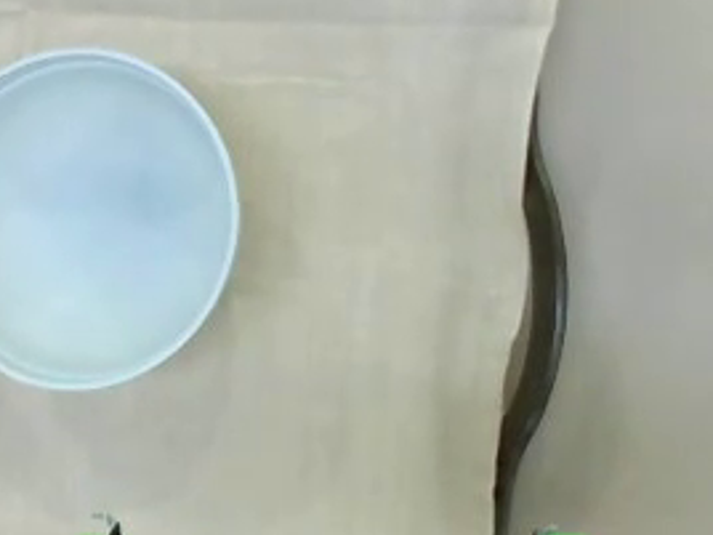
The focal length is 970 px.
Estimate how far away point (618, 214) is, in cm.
34.3
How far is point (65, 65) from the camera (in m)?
0.348
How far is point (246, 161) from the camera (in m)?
0.366
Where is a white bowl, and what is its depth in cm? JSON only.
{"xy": [75, 222], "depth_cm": 35.4}
